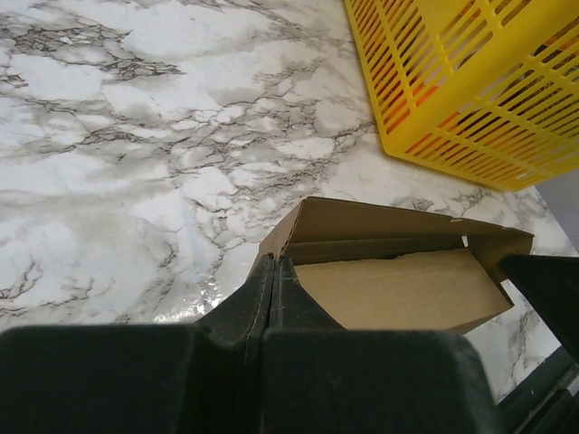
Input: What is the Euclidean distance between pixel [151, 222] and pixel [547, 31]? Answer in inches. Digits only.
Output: 12.5
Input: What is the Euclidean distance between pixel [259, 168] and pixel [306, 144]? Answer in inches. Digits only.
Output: 2.8
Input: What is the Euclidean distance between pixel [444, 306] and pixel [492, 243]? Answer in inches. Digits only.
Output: 2.6
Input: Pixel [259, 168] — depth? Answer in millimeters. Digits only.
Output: 315
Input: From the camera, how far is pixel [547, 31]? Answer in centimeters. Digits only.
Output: 25.5
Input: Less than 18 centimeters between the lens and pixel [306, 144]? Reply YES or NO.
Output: NO.
